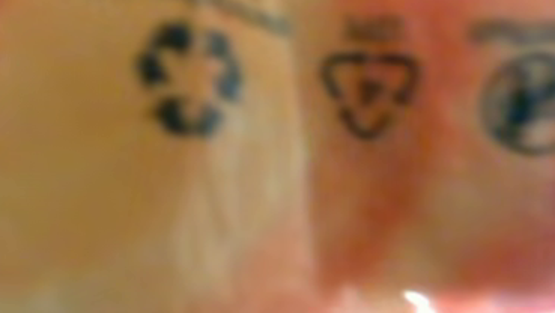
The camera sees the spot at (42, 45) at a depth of 146 mm.
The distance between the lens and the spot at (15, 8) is 144 mm.
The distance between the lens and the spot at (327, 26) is 174 mm.
